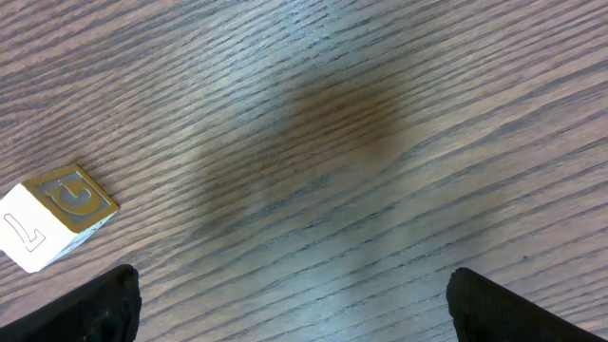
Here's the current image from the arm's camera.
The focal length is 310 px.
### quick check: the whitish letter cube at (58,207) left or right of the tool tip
left

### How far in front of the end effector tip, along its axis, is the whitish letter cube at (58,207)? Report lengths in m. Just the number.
0.034

